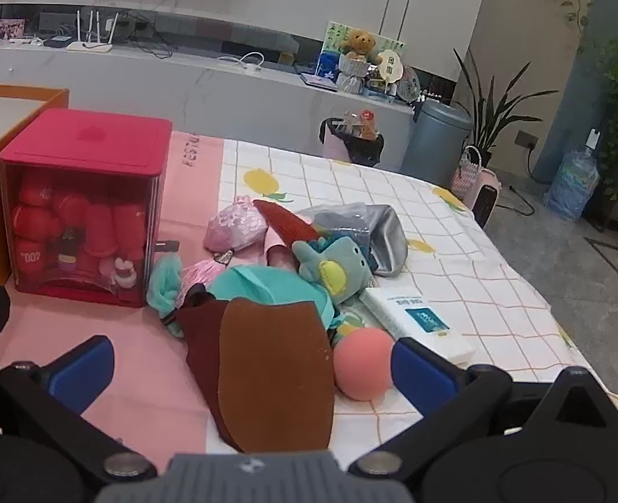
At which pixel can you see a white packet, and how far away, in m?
[418, 325], 0.353 m

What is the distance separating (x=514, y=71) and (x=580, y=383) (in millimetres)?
2431

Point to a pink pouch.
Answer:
[235, 224]

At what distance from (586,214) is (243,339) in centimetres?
283.9

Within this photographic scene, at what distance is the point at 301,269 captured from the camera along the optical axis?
1.195 feet

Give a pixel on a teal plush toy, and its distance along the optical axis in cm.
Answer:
(317,276), 36.4 cm

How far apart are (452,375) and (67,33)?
210.1cm

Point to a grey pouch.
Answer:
(375, 230)

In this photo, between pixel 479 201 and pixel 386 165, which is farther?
pixel 386 165

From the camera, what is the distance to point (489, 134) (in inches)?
78.38

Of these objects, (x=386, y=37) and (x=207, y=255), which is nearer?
(x=207, y=255)

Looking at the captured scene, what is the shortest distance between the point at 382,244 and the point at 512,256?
134.7 cm

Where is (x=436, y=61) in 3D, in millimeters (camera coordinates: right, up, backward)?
(663, 932, -1949)

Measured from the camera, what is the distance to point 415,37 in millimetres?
1864

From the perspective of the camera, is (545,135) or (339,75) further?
(545,135)

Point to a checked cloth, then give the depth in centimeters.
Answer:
[461,253], 53.7 centimeters

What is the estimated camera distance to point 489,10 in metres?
1.82

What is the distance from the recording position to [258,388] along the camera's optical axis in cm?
26.7

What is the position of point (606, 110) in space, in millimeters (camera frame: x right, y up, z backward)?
(1922, 849, -2143)

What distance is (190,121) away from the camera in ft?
5.55

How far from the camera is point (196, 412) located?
0.25m

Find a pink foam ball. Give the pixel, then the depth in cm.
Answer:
[363, 363], 29.3 cm

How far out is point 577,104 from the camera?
2.15 metres
